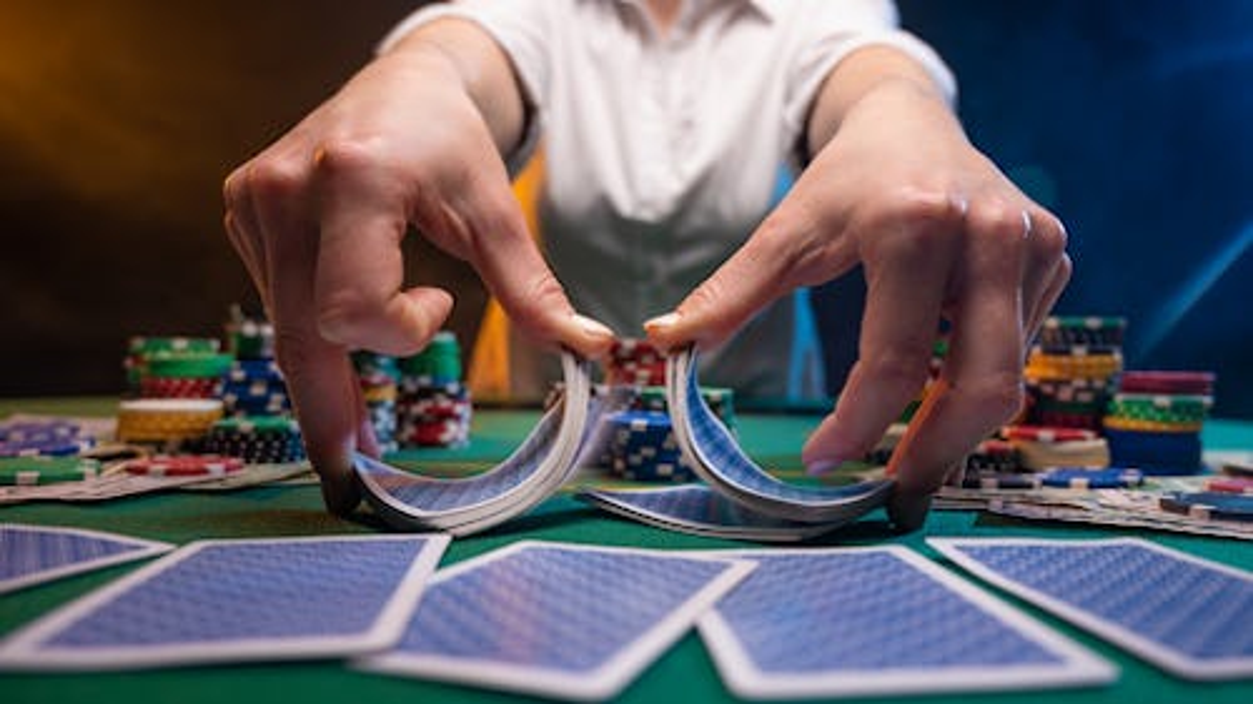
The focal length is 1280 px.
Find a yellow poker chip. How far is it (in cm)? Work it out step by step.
Location: (1149, 427)
Endpoints: (1103, 422), (1199, 429)
Apparent size = √((1199 − 1103)² + (429 − 422)²) = 96 px
True size ≈ 3.7 cm
Depth = focal length × true size ÷ apparent size = 1280 × 3.7 ÷ 96 = 49.3 cm
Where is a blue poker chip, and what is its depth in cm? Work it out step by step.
Location: (1093, 477)
Endpoints: (1041, 477), (1143, 477)
Apparent size = 1143 − 1041 = 102 px
True size ≈ 3.4 cm
Depth = focal length × true size ÷ apparent size = 1280 × 3.4 ÷ 102 = 42.7 cm
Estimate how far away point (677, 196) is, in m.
0.686
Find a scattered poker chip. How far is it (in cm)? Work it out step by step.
Location: (186, 464)
Endpoints: (126, 467), (241, 464)
Apparent size = √((241 − 126)² + (467 − 464)²) = 115 px
True size ≈ 3.8 cm
Depth = focal length × true size ÷ apparent size = 1280 × 3.8 ÷ 115 = 42.3 cm
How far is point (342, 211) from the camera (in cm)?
32.6
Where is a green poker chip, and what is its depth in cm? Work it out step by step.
Location: (189, 364)
Endpoints: (146, 369), (234, 359)
Apparent size = √((234 − 146)² + (369 − 359)²) = 89 px
True size ≈ 3.9 cm
Depth = focal length × true size ÷ apparent size = 1280 × 3.9 ÷ 89 = 56.1 cm
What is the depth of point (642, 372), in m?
0.503
